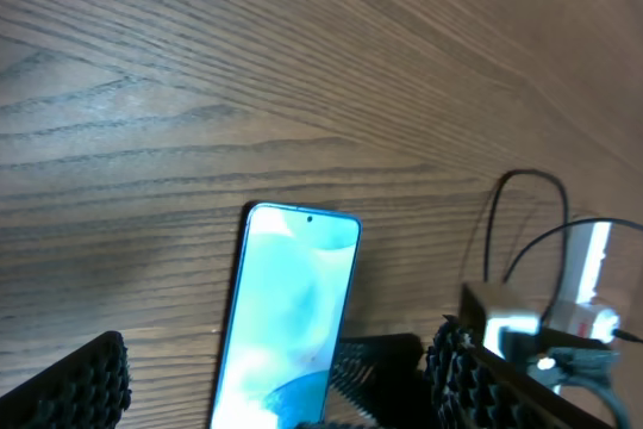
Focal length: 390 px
| measured fingertip distance to the phone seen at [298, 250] | 137 millimetres |
